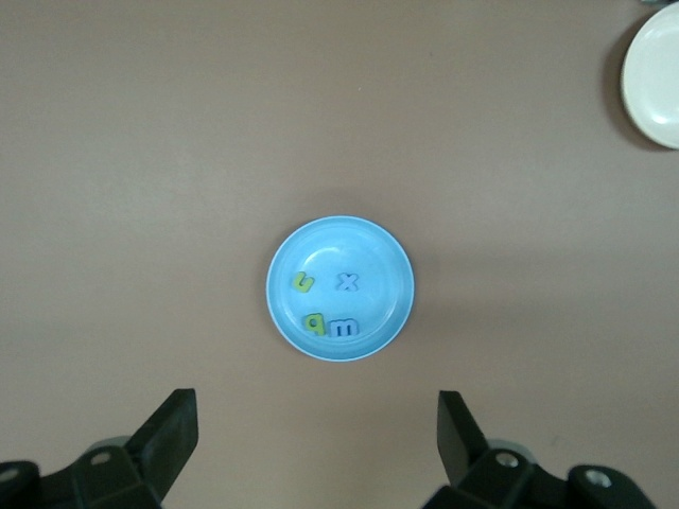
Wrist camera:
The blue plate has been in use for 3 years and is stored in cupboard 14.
**What's the depth to pixel (x=499, y=330)? (Unit: mm) Digits only.**
607

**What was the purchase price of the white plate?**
The photo cannot show that.

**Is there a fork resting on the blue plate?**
No, there is not.

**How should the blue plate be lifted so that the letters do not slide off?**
It should be gripped securely by the rim and kept level while it is raised.

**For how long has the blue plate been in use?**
The blue plate has been in use for 3 years.

**Report the point-to-point distance between pixel (x=499, y=330) and pixel (x=474, y=365). (Unit: mm) Digits only.**
63

**If you stretched a string from pixel (x=286, y=422) straight to the blue plate located at (x=373, y=250), how long would it be? (Unit: mm) Digits only.**
279

**Tell me how far into the scene pixel (x=286, y=422) sits, measured from the camera. (Unit: mm) Digits only.**
595

